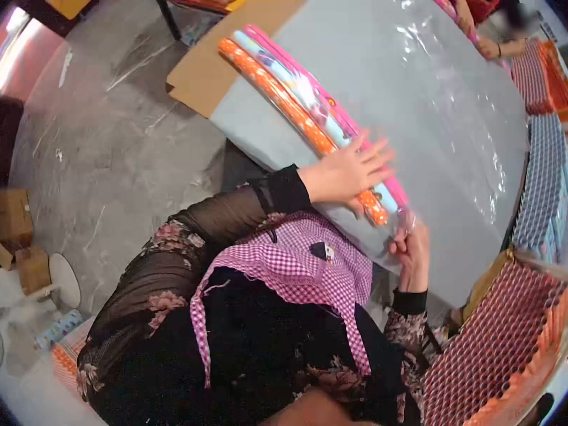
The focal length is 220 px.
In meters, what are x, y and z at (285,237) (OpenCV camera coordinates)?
(0.003, 0.043, 0.383)

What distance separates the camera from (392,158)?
0.36 m

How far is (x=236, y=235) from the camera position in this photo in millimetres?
308

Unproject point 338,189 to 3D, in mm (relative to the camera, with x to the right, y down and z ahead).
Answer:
(85, -36, 336)

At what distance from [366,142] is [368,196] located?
9.5cm

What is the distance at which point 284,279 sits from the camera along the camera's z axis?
24.9cm

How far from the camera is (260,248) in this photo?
0.894 ft

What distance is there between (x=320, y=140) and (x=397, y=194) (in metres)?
0.17

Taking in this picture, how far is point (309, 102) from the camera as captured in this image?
0.34 metres

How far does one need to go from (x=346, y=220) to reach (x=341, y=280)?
148 mm

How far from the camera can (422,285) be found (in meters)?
0.34

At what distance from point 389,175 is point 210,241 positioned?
0.32 metres

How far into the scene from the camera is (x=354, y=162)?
0.34 meters

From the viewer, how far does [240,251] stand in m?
0.26

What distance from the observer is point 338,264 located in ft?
1.28

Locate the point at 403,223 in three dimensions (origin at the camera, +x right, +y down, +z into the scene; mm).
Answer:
(223, 19, 364)

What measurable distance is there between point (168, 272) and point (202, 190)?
0.71 m
